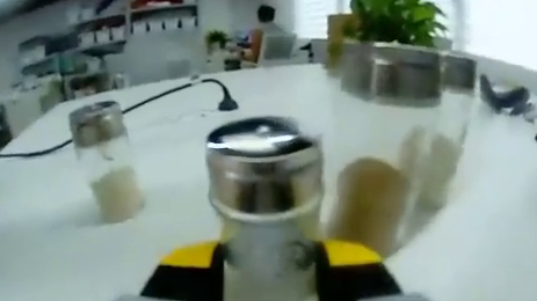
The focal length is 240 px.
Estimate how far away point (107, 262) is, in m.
0.119
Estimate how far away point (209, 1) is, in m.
4.353
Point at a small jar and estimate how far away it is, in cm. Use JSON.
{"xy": [98, 127], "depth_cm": 13.5}
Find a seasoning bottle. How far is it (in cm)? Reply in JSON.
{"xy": [262, 162], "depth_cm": 6.9}
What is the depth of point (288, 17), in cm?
404.5
